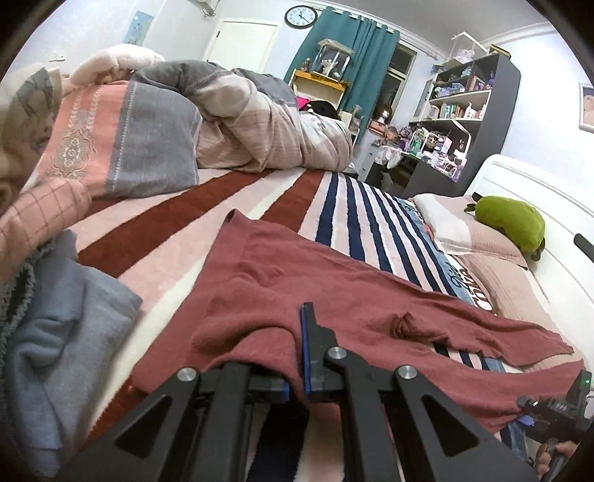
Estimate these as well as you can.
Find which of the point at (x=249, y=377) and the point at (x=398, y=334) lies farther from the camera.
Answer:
The point at (x=398, y=334).
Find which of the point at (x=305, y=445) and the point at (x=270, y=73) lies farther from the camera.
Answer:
The point at (x=270, y=73).
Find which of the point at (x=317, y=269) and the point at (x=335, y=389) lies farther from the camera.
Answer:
The point at (x=317, y=269).
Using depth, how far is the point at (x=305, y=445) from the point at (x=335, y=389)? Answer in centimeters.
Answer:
11.1 cm.
